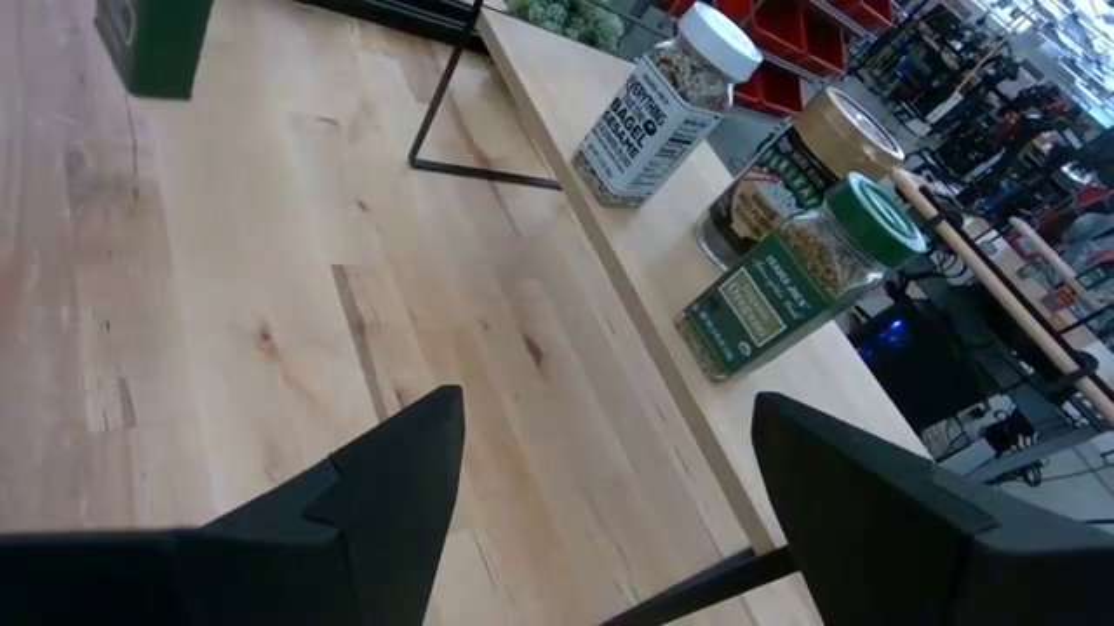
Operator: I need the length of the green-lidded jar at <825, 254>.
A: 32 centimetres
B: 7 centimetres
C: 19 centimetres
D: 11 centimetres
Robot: D
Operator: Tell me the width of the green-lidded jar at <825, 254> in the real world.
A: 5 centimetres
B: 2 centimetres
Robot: A
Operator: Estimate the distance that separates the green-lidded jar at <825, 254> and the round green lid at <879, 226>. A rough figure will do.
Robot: 2 centimetres
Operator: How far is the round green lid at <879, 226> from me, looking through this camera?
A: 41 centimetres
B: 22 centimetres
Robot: B
